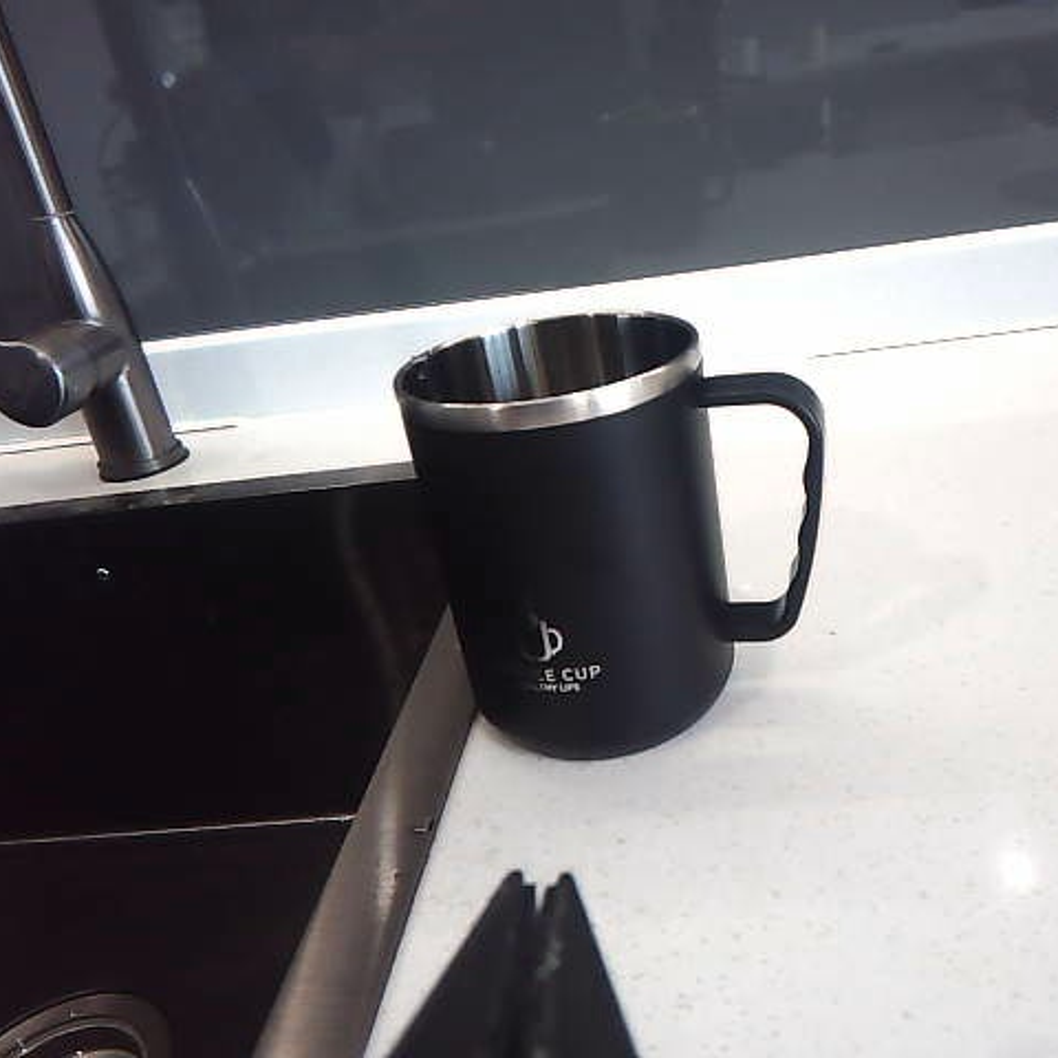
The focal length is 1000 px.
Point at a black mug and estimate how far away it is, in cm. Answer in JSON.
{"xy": [560, 430], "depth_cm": 23.8}
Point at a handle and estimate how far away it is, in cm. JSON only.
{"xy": [750, 622], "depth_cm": 29.4}
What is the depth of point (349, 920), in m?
0.240
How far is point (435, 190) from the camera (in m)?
0.585
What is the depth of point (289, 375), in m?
0.619
